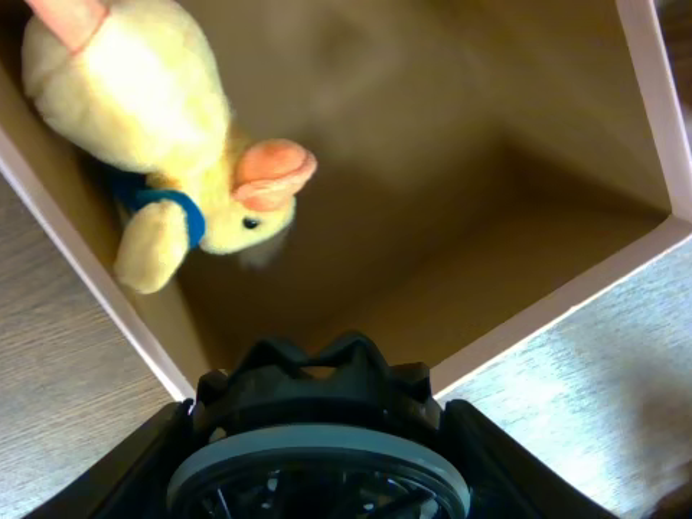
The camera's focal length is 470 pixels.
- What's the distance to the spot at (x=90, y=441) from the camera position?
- ~0.237 metres
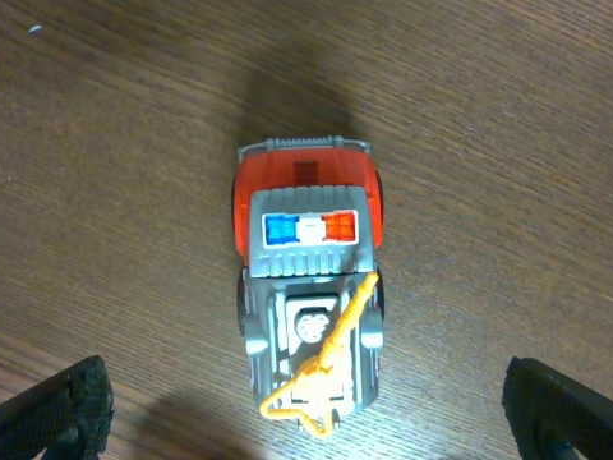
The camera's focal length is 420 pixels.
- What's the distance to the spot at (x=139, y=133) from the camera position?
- ~0.198 metres
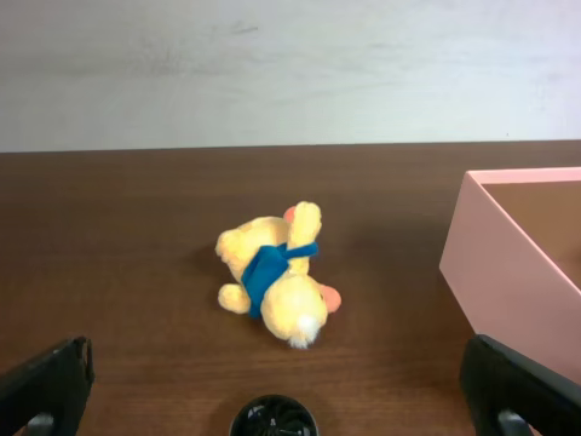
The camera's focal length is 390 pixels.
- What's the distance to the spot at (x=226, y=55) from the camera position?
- ~0.552 metres
